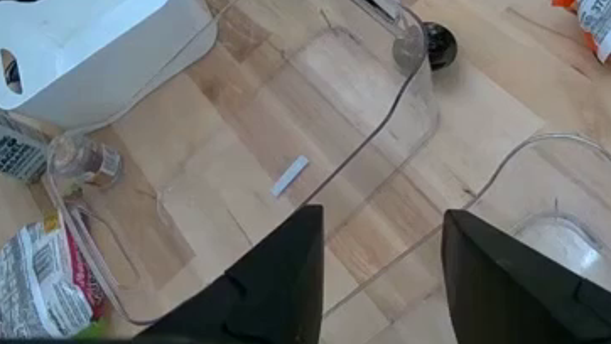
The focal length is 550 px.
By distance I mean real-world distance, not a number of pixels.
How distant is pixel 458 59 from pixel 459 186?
4.04 inches

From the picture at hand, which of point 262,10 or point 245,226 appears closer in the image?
point 245,226

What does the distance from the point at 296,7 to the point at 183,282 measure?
26.0 cm

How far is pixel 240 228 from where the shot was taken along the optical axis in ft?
1.47

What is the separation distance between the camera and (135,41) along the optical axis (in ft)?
1.53

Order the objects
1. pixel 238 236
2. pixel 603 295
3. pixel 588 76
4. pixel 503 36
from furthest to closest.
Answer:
pixel 238 236
pixel 503 36
pixel 588 76
pixel 603 295

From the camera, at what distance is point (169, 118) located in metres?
0.51

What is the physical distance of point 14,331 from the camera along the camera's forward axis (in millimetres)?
446

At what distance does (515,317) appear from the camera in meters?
0.07

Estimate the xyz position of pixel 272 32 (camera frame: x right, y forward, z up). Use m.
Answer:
(-0.030, 0.498, 0.128)

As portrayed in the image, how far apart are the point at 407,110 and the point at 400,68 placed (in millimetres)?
33

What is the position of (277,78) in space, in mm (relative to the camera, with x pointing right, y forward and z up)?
(-24, 479, 83)

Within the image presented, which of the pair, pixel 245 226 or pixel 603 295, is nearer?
pixel 603 295

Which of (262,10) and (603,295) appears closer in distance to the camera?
(603,295)

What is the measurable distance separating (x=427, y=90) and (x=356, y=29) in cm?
9.9

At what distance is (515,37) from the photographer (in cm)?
40.4

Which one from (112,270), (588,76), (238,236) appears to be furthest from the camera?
(112,270)

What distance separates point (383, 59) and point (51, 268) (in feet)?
1.04

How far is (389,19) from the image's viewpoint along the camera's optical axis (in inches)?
17.72

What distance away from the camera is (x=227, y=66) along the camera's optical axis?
1.660ft

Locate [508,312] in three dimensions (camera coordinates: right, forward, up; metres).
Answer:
(0.027, 0.073, -0.019)

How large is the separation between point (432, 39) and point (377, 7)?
79 mm

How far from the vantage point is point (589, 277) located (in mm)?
338
